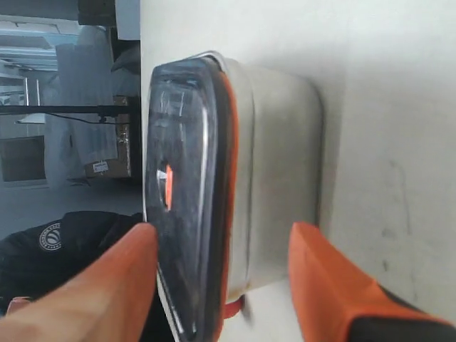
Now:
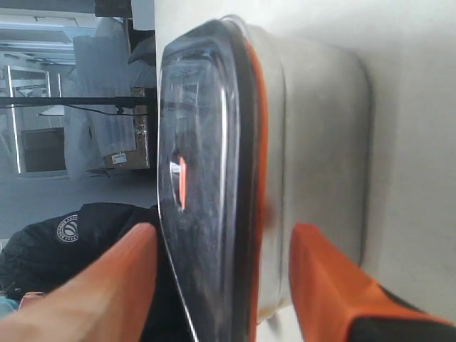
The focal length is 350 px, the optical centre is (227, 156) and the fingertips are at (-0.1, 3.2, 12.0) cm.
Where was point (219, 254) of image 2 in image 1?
[198, 243]
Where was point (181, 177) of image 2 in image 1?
[167, 183]
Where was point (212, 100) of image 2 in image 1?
[196, 119]
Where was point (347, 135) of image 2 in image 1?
[303, 148]
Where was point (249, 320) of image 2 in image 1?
[220, 299]
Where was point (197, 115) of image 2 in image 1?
[183, 131]
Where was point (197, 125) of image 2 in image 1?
[183, 139]
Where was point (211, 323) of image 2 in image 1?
[189, 303]
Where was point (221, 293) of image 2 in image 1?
[198, 277]
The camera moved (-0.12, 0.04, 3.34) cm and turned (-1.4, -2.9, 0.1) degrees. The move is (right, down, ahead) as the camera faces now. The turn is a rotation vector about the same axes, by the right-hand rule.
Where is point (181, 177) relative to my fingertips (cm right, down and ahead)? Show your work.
Match in image 1: (167, 183)
Lens distortion: small
Without the rotation = (167, 183) rotated by (1.4, 2.9, -0.1) degrees = (185, 174)
Parallax in x = 185 - 181 = 4 px, too small to triangulate
Depth ≈ 19.2 cm
Right of the camera = (x - centre x) · depth / focal length = (181 - 227) · 19.2 / 350 = -2.5 cm
Down from the camera = (y - centre y) · depth / focal length = (177 - 156) · 19.2 / 350 = 1.2 cm
Offset = (right, down, depth) - fingertips = (-2.5, 1.2, 19.2) - (-0.1, 3.2, 12.0) = (-2.4, -2.0, 7.2) cm
Between the fingers? no
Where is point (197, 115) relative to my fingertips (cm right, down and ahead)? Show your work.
Match in image 1: (183, 131)
Lens distortion: small
Without the rotation = (183, 131) rotated by (1.4, 2.9, -0.1) degrees = (201, 123)
Parallax in y = 123 - 115 = 8 px, too small to triangulate
Depth ≈ 15.9 cm
Right of the camera = (x - centre x) · depth / focal length = (197 - 227) · 15.9 / 350 = -1.4 cm
Down from the camera = (y - centre y) · depth / focal length = (115 - 156) · 15.9 / 350 = -1.9 cm
Offset = (right, down, depth) - fingertips = (-1.4, -1.9, 15.9) - (-0.1, 3.2, 12.0) = (-1.3, -5.1, 3.9) cm
Between the fingers? no
